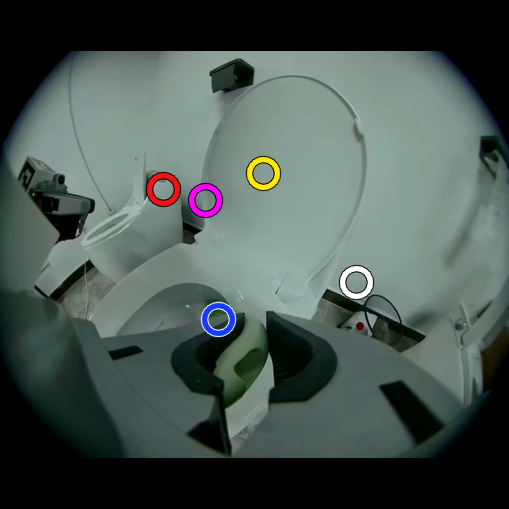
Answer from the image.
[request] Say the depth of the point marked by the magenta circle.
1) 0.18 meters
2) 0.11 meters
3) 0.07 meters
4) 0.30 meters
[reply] 4) 0.30 meters
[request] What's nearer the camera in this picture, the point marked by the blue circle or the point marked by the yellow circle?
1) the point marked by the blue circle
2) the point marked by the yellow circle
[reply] 1) the point marked by the blue circle
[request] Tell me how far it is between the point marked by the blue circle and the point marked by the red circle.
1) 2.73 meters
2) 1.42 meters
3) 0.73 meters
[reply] 3) 0.73 meters
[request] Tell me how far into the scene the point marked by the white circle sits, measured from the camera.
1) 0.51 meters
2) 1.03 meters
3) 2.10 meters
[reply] 1) 0.51 meters
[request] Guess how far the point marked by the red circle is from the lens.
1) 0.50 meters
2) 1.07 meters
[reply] 1) 0.50 meters
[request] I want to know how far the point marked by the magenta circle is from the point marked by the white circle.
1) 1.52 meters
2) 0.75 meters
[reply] 2) 0.75 meters
